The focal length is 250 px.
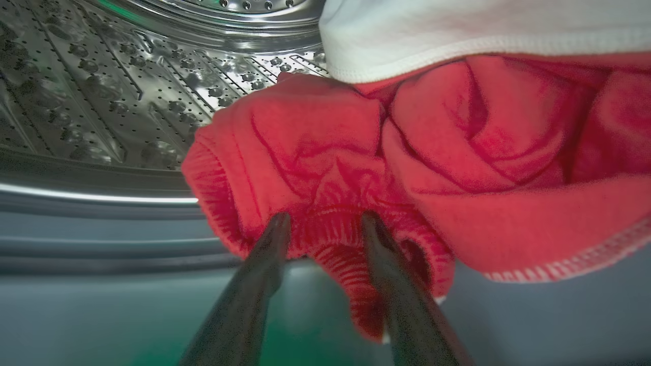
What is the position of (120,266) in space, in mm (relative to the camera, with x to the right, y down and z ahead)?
(-90, 38, 104)

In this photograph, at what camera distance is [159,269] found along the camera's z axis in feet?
0.36

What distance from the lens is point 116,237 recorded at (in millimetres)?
110

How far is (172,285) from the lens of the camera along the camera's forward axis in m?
0.11

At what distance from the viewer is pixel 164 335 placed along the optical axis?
97mm

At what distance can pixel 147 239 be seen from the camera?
4.47 inches

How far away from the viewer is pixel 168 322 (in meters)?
0.10

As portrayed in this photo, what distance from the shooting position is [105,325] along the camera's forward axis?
0.301 feet

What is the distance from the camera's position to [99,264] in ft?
0.33

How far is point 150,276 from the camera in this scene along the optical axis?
0.350 feet
